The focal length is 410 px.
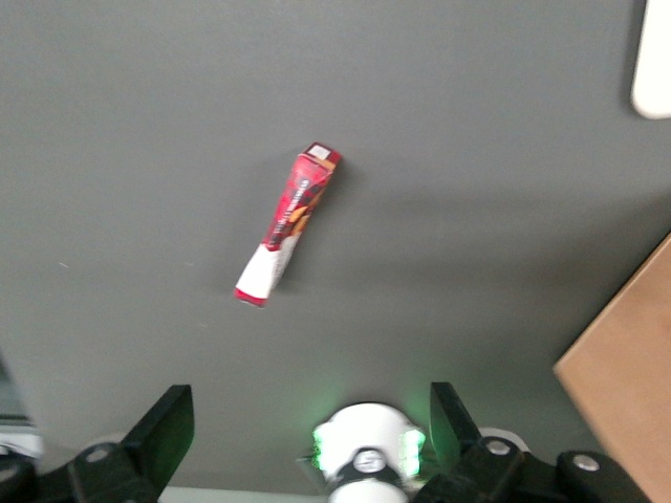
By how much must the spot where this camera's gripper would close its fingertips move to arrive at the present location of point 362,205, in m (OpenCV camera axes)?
(0.046, -0.125, 0.413)

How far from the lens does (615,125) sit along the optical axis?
1.667 ft

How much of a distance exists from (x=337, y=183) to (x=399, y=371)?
0.337 m

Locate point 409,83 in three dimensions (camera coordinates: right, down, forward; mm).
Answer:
(89, -218, 507)

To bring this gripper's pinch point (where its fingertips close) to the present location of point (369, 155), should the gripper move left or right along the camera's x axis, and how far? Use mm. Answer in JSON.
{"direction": "right", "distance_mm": 54}

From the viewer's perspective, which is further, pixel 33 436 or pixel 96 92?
pixel 33 436

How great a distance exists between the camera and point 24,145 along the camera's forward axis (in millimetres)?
578

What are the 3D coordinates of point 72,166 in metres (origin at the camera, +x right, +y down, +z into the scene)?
(-0.385, -0.132, 0.585)

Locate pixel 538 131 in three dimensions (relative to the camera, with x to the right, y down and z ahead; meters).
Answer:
(0.256, -0.161, 0.518)

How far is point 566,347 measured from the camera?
0.644m

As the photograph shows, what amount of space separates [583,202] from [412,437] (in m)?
0.464

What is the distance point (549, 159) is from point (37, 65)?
2.247 feet

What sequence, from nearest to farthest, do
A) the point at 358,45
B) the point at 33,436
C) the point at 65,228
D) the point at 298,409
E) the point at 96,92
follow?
the point at 358,45 → the point at 96,92 → the point at 65,228 → the point at 298,409 → the point at 33,436

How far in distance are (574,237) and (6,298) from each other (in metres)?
0.911

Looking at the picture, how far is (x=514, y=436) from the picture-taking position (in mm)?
723

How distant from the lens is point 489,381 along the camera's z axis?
2.241ft

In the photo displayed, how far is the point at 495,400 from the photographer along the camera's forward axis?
27.50 inches

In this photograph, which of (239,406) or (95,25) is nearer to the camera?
(95,25)

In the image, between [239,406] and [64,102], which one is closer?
[64,102]

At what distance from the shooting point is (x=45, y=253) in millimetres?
647

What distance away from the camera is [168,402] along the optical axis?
5.14 inches

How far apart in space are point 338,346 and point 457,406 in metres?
0.562

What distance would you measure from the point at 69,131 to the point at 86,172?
58mm

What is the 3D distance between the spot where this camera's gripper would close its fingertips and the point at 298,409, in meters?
0.622

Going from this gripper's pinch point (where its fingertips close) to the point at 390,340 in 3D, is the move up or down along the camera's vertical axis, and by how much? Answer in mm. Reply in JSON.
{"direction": "down", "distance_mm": 83}

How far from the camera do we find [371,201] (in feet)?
1.880

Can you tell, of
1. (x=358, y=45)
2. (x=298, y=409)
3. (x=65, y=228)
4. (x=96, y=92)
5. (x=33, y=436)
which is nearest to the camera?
(x=358, y=45)
